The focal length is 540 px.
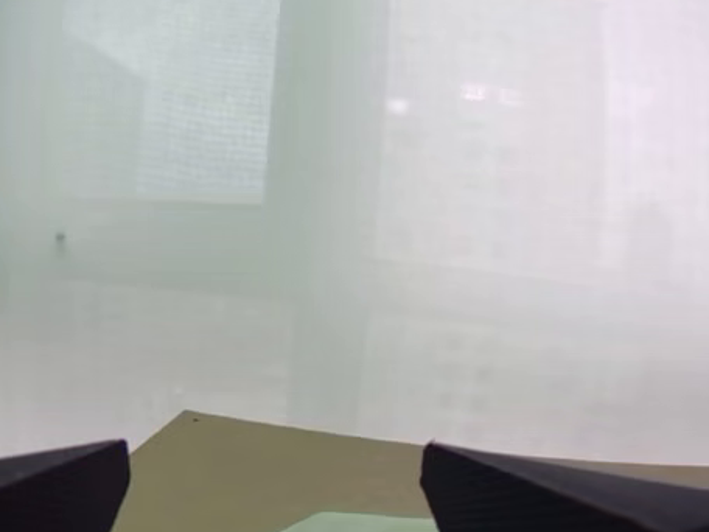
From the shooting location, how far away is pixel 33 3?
0.590m

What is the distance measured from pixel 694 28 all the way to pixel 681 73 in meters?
0.078

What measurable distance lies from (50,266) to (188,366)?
0.730 feet

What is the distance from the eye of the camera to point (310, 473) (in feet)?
1.489

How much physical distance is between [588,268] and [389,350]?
0.243m

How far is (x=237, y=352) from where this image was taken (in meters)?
0.583

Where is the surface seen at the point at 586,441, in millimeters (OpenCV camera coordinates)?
(276, 194, 561)

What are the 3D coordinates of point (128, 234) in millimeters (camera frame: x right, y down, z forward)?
(-261, -41, 587)

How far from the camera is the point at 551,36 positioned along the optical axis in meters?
0.559

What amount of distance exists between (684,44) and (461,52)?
31.0cm

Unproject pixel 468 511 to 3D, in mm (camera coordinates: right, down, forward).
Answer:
(21, 42, 86)

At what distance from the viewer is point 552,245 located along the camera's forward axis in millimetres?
565

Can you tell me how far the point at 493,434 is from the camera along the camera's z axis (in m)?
0.568

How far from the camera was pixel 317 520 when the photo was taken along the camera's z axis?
1.098 feet

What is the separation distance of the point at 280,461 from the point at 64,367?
326mm

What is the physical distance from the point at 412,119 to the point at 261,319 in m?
0.275

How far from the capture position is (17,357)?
1.972 feet

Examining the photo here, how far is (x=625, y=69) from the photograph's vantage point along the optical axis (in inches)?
21.87
